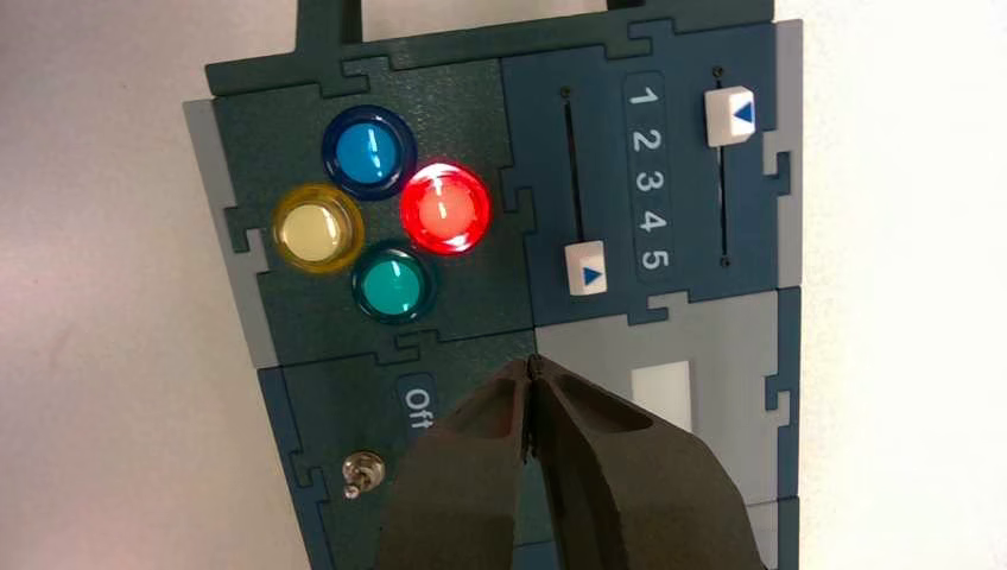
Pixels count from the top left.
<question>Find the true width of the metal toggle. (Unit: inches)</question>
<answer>0.7in</answer>
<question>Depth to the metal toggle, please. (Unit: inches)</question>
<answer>8.2in</answer>
